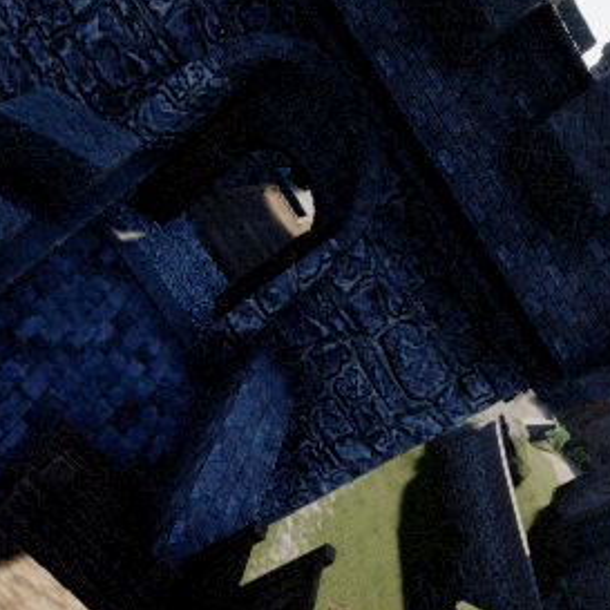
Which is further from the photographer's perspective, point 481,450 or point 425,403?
point 481,450

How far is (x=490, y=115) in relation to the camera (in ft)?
31.3

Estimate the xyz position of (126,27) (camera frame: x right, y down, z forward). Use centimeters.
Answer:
(-253, -392, 1153)

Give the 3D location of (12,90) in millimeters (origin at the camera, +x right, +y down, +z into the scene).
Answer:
(-4510, -3230, 12416)

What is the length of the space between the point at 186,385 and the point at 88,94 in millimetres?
4686

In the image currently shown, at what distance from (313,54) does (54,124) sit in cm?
362

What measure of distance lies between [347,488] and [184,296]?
2231 centimetres

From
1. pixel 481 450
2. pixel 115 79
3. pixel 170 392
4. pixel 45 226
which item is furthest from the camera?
pixel 481 450

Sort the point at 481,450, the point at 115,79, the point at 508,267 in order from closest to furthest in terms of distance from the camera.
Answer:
the point at 508,267, the point at 115,79, the point at 481,450

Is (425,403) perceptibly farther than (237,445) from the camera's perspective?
Yes

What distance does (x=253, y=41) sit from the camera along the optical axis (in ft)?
35.5

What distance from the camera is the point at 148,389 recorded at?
10.5 m

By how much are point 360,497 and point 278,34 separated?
2612 cm

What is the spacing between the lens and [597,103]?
8.62 m

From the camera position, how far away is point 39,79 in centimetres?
1221

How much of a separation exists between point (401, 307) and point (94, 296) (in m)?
4.49

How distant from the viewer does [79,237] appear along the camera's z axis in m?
11.3

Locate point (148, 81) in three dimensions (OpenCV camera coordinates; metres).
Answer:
(-2.25, -3.21, 11.59)

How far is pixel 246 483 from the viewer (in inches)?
365

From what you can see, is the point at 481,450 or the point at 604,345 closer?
the point at 604,345

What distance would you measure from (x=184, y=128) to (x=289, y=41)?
99.6 inches

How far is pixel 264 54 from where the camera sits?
35.5 ft

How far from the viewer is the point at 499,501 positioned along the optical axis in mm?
35464
